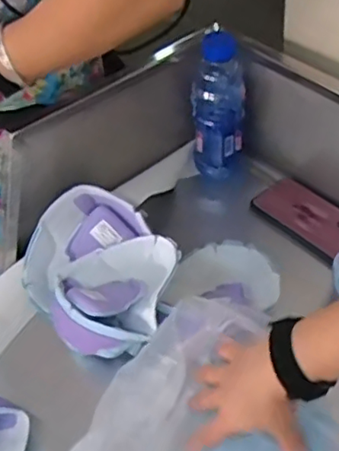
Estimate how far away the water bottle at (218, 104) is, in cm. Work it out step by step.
Edge pixels: (218, 29), (218, 179)
Real size ~ 20.2 cm
Apparent size = 179 - 29 = 150 px
Focal length ~ 590 px
Distance = focal length * real size / apparent size = 590 * 20.2 / 150 = 79.5 cm
